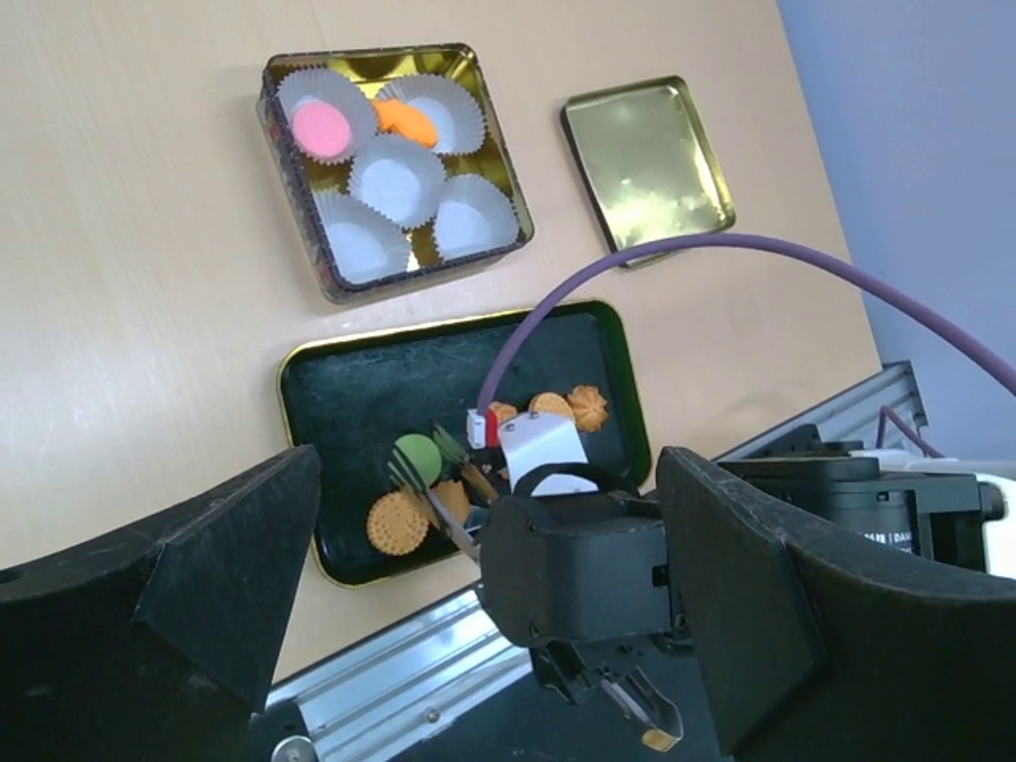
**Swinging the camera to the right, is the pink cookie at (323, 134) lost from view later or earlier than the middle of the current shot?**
earlier

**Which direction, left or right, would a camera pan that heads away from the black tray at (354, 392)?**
right

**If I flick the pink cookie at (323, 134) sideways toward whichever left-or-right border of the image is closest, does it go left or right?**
left

